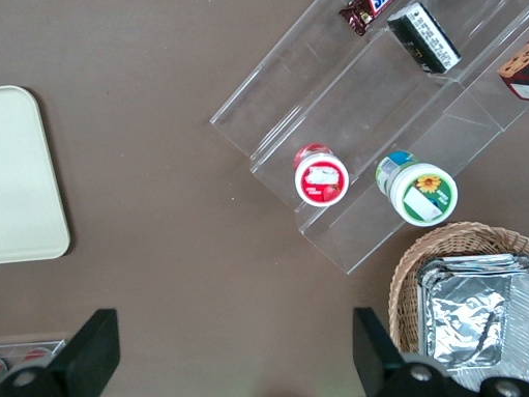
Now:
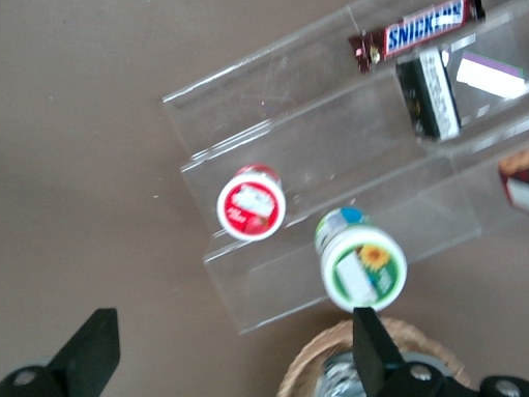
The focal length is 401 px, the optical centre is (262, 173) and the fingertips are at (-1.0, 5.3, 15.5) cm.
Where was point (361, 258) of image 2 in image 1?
[420, 188]
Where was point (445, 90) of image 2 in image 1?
[436, 32]
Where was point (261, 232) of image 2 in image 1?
[336, 196]
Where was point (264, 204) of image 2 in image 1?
[331, 175]
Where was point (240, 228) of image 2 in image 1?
[320, 199]
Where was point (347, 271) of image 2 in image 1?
[413, 200]
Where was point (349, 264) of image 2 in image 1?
[413, 195]
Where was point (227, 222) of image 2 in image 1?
[308, 198]
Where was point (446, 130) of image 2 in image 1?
[448, 62]
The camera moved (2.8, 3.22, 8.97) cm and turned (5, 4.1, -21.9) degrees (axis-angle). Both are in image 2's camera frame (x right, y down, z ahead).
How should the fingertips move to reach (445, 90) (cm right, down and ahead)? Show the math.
In image 1: (436, 32)
Lens distortion: small
Without the rotation = (436, 32) rotated by (-5, -4.1, 21.9) degrees = (432, 138)
Shift in y = 138 − 90 = 48 px
Pixels from centre = 138 − 173 = -35 px
Depth = (focal length × move down − pixels from centre × move ahead) ÷ shift = (401 × 3.22 − (-35) × 8.97) ÷ 48 = (1291.22 − (-313.95)) ÷ 48 = 1605.17 ÷ 48 = 33.4 cm
Right of the camera ≈ 15.4 cm
Down from the camera ≈ -7.0 cm
Offset = (right, down, depth) − fingertips = (15.4, -7.0, 33.4) − (-1.0, 5.3, 15.5) = (16.4, -12.3, 17.9) cm
Is that point where the fingertips would close? no
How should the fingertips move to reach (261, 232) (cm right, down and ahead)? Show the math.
In image 1: (336, 196)
Lens distortion: small
Without the rotation = (336, 196) rotated by (-5, -4.1, 21.9) degrees = (288, 251)
Shift in x = 288 − 261 = 27 px
Pixels from centre = 288 − 262 = 26 px
Depth = (focal length × move right − pixels from centre × move ahead) ÷ shift = (401 × 2.8 − 26 × 8.97) ÷ 27 = (1122.8 − 233.22) ÷ 27 = 889.58 ÷ 27 = 32.9 cm
Right of the camera = (x − centre x) × depth ÷ focal length = (261 − 262) × 32.9 ÷ 401 = -0.1 cm
Down from the camera = (y − centre y) × depth ÷ focal length = (232 − 173) × 32.9 ÷ 401 = 4.8 cm
Offset = (right, down, depth) − fingertips = (-0.1, 4.8, 32.9) − (-1.0, 5.3, 15.5) = (0.9, -0.5, 17.4) cm
Is that point where the fingertips would close? no
